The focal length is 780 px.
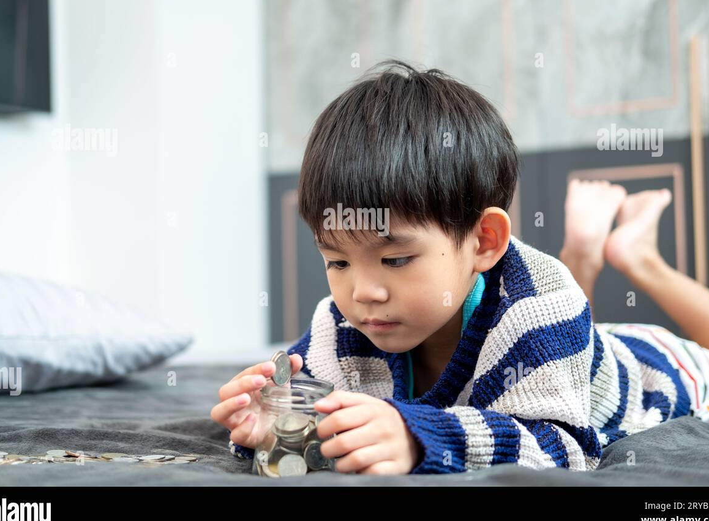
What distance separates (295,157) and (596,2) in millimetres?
1216

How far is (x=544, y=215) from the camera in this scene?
8.53 ft

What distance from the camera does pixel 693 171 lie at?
2.39 metres

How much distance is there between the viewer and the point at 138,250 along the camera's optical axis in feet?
8.57

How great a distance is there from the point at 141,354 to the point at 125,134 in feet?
4.43

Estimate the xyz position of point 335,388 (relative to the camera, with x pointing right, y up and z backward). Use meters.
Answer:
(-0.02, -0.16, -1.00)

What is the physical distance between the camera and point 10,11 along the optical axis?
2.21 metres

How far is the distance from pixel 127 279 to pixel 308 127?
2.95ft

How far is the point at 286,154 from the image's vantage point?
3.03m

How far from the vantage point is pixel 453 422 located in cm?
75

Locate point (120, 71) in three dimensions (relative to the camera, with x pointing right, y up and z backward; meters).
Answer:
(-0.78, 0.63, -2.59)

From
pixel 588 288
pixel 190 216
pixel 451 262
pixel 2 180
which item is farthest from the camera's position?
pixel 190 216

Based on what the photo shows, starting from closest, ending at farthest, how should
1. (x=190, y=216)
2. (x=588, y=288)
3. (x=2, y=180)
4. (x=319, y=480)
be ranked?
1. (x=319, y=480)
2. (x=588, y=288)
3. (x=2, y=180)
4. (x=190, y=216)

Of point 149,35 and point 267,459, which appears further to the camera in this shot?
point 149,35

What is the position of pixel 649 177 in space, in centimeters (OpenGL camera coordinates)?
(94, 26, -246)

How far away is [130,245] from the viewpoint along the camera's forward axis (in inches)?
103

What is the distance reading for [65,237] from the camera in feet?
8.57

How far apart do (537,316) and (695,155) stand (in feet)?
5.89

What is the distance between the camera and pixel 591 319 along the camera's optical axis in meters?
0.90

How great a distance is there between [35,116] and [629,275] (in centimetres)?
180

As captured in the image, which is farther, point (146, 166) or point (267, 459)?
point (146, 166)

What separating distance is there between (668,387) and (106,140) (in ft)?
6.75

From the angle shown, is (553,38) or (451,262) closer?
(451,262)
